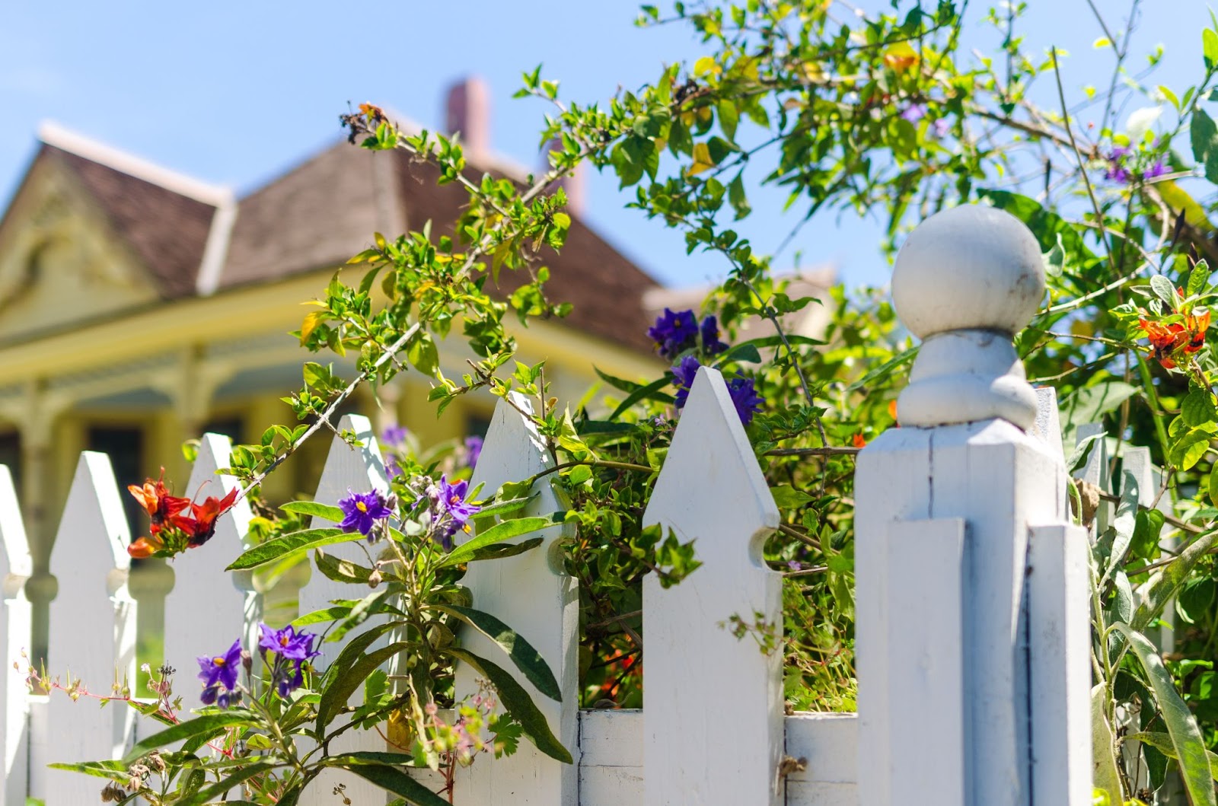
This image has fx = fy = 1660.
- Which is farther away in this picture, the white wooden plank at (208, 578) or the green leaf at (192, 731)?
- Probably the white wooden plank.
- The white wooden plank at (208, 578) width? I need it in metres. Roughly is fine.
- About 0.07 m, judging by the image.
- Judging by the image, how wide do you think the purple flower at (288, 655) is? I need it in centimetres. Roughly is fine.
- About 4 cm, judging by the image.
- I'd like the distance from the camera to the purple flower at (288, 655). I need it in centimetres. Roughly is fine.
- Maybe 126 cm.
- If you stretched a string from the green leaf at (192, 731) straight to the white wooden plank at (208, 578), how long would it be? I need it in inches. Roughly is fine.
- I'd say 9 in.
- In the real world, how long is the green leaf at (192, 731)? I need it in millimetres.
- Roughly 102 mm.
